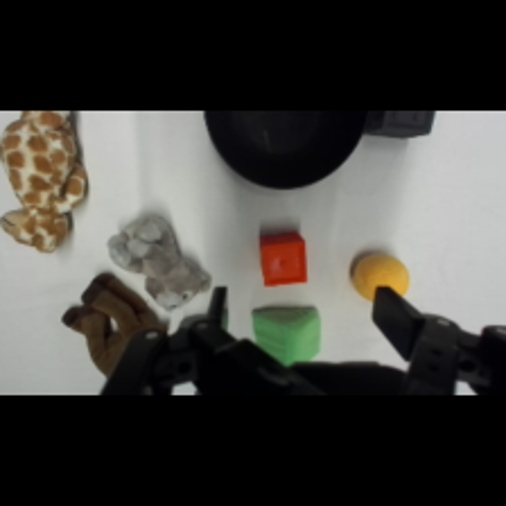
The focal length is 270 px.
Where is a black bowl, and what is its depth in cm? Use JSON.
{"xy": [285, 145], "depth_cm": 35.8}
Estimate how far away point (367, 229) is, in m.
0.40
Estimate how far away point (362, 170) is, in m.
0.37
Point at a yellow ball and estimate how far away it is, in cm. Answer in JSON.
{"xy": [378, 274], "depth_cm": 36.2}
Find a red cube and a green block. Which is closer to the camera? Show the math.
Red cube: at (283, 258), depth ≈ 35.5 cm
Green block: at (288, 333), depth ≈ 39.3 cm
Comparison: 35.5 < 39.3
Closer: red cube
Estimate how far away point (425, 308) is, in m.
0.43
